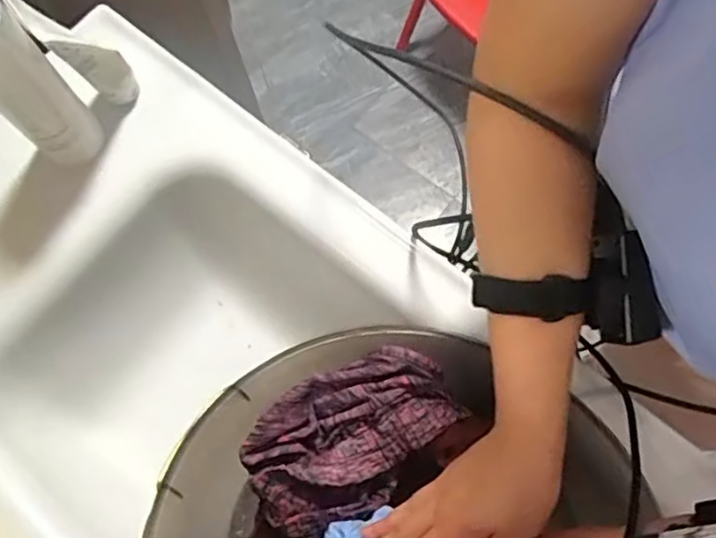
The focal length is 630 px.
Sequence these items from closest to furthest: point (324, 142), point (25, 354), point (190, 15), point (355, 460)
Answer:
point (355, 460) < point (25, 354) < point (190, 15) < point (324, 142)

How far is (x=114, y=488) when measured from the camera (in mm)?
618

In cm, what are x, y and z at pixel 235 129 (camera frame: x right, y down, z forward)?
(-12.5, -14.2, 65.8)

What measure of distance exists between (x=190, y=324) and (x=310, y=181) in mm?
205

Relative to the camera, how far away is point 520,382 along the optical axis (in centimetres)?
37.8

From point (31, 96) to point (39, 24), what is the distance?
58 mm

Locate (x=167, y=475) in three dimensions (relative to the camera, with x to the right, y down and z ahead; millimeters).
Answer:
(-145, 157, 468)

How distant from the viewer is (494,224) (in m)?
0.373

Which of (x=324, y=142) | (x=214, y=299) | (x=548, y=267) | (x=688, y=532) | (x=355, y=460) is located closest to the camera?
(x=688, y=532)

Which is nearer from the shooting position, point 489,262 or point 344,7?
point 489,262

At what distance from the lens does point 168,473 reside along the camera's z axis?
0.469 m

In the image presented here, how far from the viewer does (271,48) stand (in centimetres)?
163.3

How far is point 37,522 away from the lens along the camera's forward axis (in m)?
0.567

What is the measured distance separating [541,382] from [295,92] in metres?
1.333

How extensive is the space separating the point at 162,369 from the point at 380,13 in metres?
1.254

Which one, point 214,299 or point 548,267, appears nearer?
point 548,267

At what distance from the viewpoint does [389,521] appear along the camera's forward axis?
46.4 centimetres

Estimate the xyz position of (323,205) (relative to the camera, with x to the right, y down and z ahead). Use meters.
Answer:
(-0.036, -0.064, 0.646)

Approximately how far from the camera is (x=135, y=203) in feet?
2.022

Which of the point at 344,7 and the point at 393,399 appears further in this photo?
the point at 344,7

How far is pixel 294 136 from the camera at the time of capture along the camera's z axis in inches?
61.12

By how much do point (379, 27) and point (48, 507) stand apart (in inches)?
53.61

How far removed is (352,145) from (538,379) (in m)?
1.231
